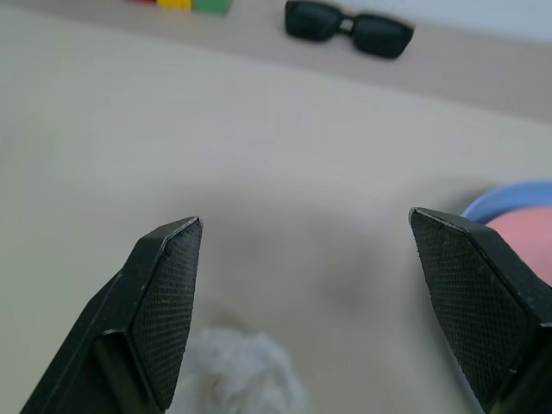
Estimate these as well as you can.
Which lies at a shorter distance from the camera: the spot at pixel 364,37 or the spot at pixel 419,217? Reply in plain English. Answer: Between the spot at pixel 364,37 and the spot at pixel 419,217, the lens is nearest to the spot at pixel 419,217.
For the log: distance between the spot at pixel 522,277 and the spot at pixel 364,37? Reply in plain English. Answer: The actual distance between the spot at pixel 522,277 and the spot at pixel 364,37 is close to 36.5 cm.
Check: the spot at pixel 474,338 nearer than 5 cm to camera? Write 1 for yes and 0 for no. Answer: 0
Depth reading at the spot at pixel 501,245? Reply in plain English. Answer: The spot at pixel 501,245 appears at a camera distance of 7.0 cm.
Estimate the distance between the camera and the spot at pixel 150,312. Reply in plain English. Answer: Looking through the camera, the spot at pixel 150,312 is about 6.4 cm away.
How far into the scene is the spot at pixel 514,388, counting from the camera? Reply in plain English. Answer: The distance from the camera to the spot at pixel 514,388 is 6.0 cm.
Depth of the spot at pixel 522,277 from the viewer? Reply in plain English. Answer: In camera coordinates, the spot at pixel 522,277 has a depth of 6.3 cm.
